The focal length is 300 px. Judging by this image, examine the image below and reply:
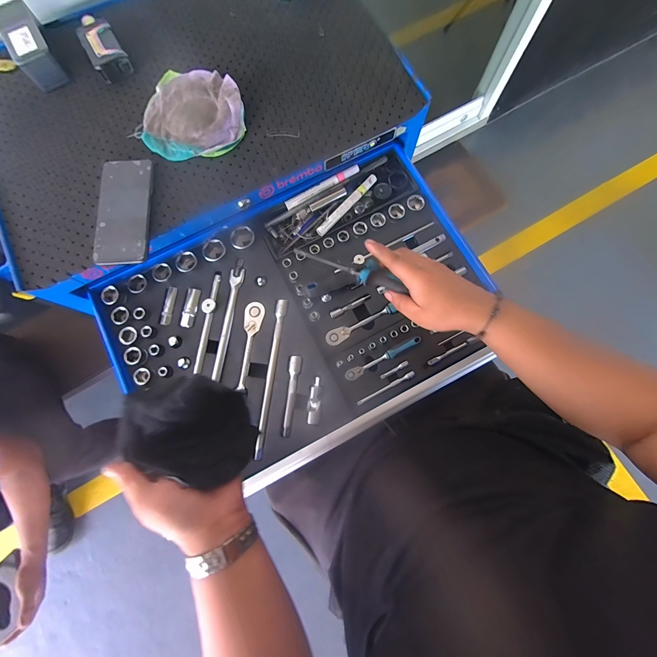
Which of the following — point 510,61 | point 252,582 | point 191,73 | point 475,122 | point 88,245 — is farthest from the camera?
point 475,122

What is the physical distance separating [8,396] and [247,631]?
0.914 m

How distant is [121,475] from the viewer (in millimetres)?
294

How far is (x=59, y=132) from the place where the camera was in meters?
0.475

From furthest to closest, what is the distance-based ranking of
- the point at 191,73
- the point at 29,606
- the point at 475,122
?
the point at 475,122, the point at 29,606, the point at 191,73

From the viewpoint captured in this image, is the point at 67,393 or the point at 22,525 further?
the point at 67,393

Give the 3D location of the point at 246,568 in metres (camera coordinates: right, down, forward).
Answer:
(-0.080, 0.233, 0.291)

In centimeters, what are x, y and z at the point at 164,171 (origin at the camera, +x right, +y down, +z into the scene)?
(-25.1, -24.0, 45.9)

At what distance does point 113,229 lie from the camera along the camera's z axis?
0.428 metres

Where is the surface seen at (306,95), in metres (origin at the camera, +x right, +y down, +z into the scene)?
(-0.036, -0.374, 0.481)

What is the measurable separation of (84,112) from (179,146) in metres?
0.180

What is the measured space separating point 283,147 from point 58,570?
179.4 cm

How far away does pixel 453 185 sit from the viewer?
1.534 meters

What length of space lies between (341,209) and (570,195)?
2.086 meters

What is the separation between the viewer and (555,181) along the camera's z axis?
70.86 inches

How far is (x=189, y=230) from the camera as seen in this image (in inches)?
19.97

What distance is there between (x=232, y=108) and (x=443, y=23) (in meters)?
1.812

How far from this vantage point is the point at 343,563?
0.390 metres

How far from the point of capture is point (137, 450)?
1.012ft

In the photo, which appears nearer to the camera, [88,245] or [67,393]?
[88,245]

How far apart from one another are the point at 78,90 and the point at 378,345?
0.633m

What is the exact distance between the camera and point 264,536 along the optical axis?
588 mm

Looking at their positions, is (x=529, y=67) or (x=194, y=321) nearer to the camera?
(x=194, y=321)
